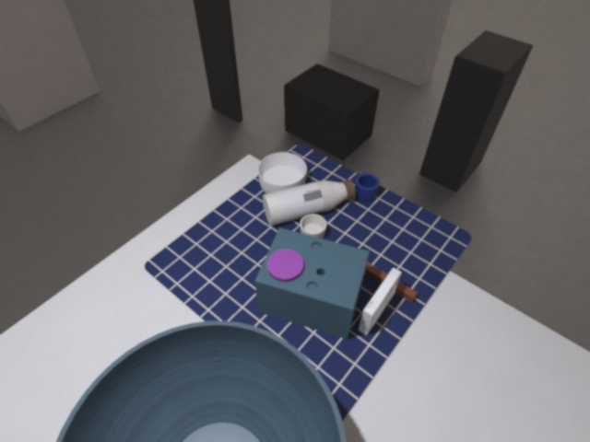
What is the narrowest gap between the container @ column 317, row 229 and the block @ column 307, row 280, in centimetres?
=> 4.3
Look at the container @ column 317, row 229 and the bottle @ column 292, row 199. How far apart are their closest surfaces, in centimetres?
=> 0.5
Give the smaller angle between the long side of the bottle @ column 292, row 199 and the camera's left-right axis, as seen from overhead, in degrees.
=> 19
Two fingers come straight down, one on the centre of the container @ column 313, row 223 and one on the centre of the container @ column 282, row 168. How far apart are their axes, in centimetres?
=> 11.8
